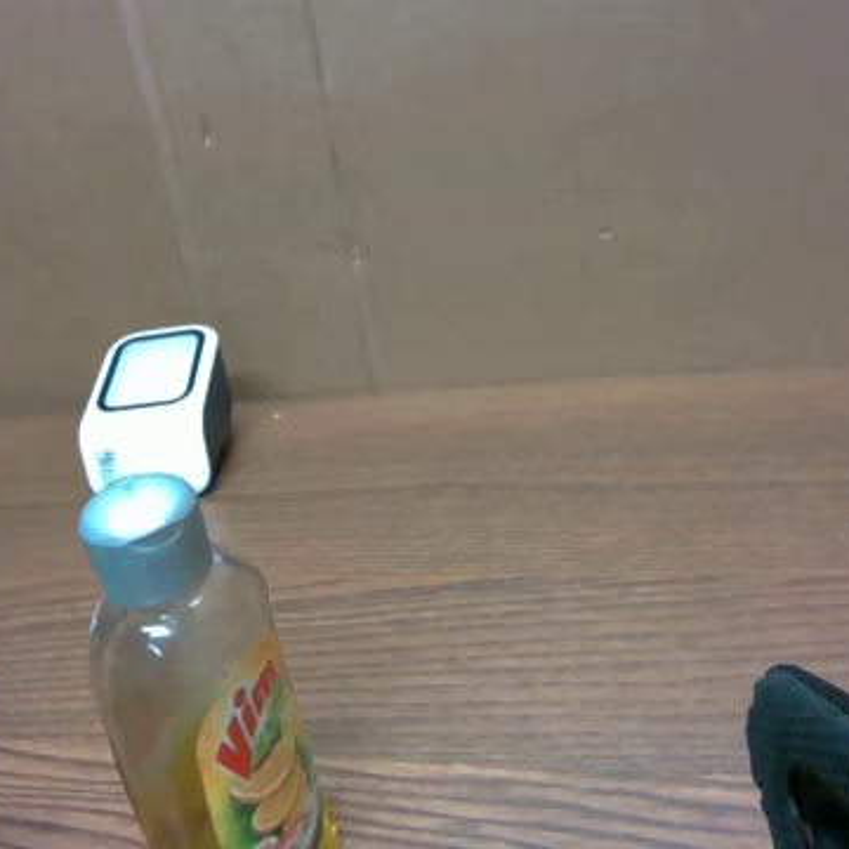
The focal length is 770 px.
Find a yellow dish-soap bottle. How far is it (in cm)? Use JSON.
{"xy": [189, 668], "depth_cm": 21.2}
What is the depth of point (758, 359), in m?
0.588
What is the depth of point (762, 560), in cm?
38.9
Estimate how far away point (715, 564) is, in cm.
39.0
